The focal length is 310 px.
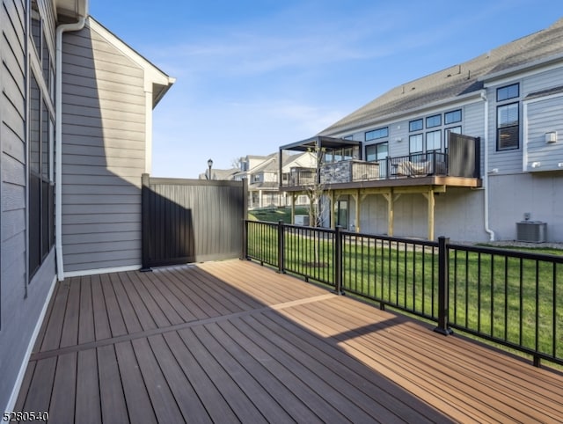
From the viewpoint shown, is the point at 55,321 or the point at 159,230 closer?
the point at 55,321

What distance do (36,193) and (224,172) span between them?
4174 cm

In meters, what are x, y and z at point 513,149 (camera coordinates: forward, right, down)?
(9.61, 7.19, -1.92)

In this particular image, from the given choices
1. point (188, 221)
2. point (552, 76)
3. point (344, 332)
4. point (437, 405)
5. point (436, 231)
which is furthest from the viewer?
point (436, 231)

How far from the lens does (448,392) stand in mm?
1924

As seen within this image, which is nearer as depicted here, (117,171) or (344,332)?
(344,332)

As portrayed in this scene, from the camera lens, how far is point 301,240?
15.2 feet

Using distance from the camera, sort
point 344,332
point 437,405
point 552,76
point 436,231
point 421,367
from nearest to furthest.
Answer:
point 437,405
point 421,367
point 344,332
point 552,76
point 436,231

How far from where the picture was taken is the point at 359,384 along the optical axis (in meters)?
2.01

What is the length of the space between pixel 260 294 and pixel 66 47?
4765 millimetres

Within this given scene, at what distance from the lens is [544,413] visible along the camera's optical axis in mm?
1718

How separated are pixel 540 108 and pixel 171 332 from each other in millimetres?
11105

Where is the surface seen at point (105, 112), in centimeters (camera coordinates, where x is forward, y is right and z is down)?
(508, -289, -164)

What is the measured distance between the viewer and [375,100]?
16.9 metres

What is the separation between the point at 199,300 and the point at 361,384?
2317 mm

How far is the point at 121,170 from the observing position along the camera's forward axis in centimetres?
523

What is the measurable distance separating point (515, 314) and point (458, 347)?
1.84 m

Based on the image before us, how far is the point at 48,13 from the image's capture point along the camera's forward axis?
372 cm

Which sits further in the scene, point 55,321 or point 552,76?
point 552,76

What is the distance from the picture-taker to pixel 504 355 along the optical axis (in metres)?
2.42

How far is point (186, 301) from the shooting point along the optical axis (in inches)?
147

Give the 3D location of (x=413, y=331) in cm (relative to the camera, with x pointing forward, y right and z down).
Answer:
(289, 123, 111)

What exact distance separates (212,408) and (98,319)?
200cm
